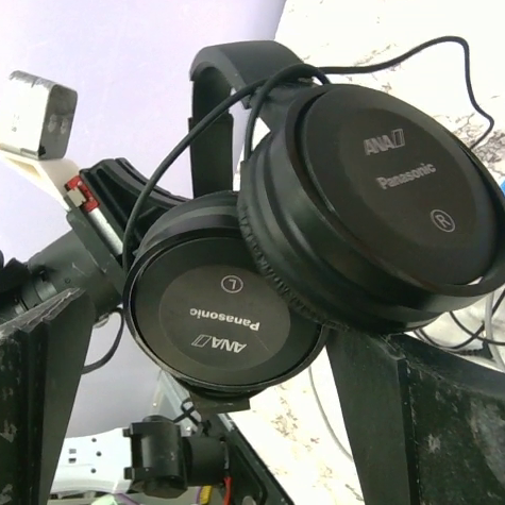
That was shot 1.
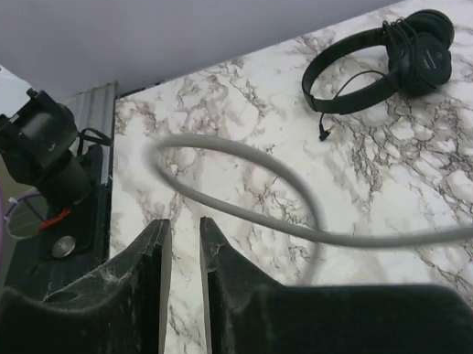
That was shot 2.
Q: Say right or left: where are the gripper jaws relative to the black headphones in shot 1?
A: left
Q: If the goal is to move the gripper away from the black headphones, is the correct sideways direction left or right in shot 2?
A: left
